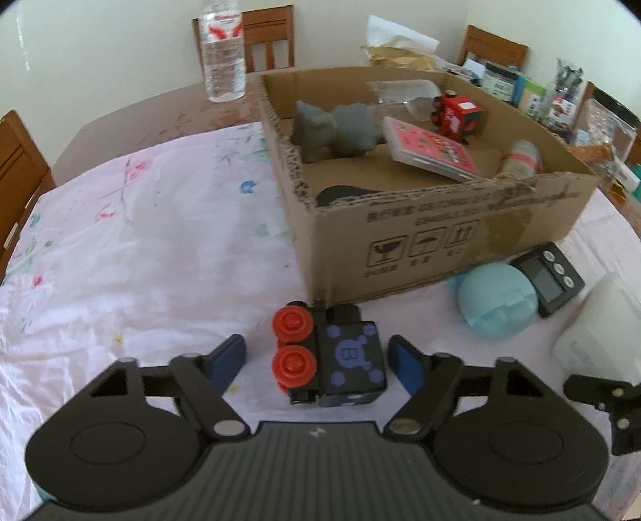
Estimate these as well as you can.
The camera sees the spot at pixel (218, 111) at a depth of 0.37m.
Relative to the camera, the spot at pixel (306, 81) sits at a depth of 0.28m.
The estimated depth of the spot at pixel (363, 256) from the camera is 0.14m.
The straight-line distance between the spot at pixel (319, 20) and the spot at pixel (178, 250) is 1.25m.
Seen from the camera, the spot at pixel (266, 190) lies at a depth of 0.24m.
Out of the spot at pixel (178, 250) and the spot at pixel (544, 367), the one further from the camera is the spot at pixel (178, 250).
